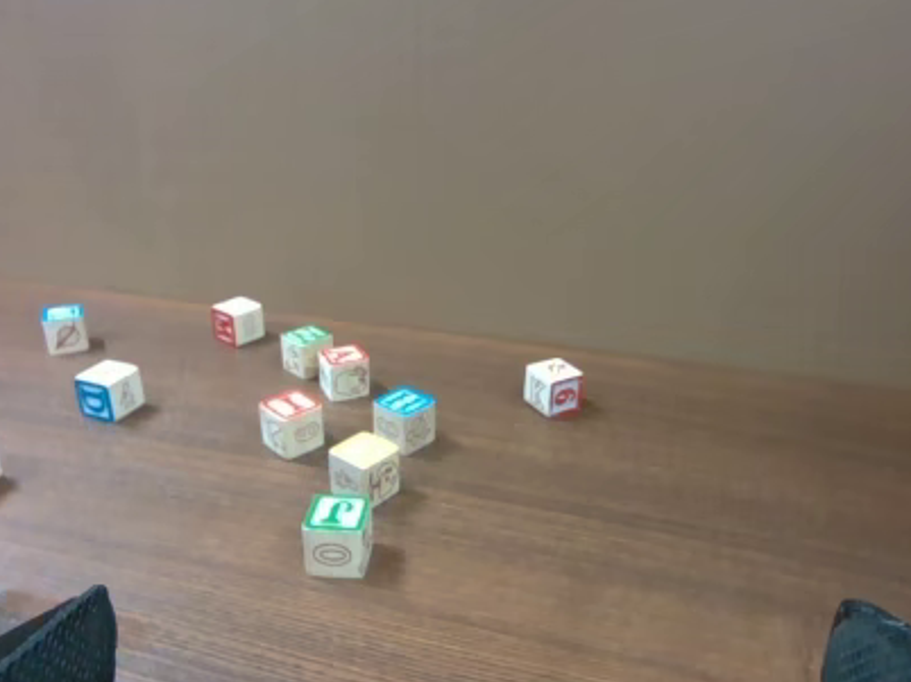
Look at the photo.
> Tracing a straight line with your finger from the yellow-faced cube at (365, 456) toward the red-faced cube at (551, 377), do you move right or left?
right
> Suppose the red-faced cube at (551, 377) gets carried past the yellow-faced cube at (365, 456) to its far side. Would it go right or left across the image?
left
